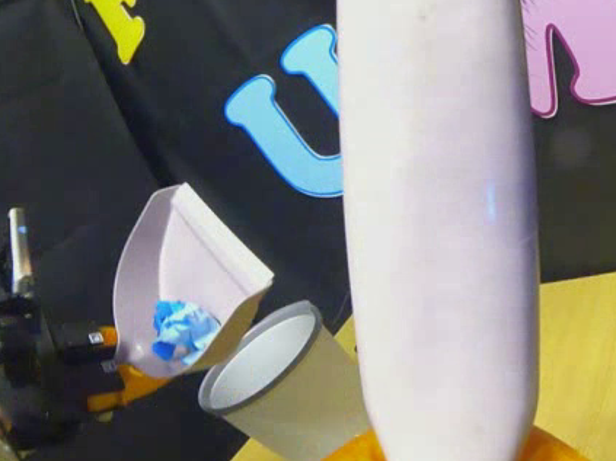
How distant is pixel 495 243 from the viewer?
77 mm

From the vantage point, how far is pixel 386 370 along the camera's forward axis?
0.087m

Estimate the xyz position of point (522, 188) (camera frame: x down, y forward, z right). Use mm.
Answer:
(-9, 77, 38)

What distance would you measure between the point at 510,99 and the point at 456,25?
1.9 centimetres

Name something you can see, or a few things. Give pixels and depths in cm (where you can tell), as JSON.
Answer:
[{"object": "dustpan", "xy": [182, 265]}, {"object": "garbage bin", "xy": [284, 397]}, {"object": "paper wads", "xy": [178, 326]}, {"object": "small broom", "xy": [437, 215], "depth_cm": 7.8}]

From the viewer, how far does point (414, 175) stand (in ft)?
0.257

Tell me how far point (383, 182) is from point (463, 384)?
1.79 inches

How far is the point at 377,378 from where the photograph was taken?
89mm

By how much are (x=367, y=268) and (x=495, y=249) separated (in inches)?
0.95

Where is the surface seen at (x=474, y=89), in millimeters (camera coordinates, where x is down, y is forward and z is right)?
(-28, 74, 28)

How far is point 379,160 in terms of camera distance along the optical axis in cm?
8.2

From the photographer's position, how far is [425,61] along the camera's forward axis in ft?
0.246

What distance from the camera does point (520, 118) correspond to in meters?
0.076

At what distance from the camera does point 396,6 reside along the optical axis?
7.6 cm

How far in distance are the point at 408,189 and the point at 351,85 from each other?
1.02 inches
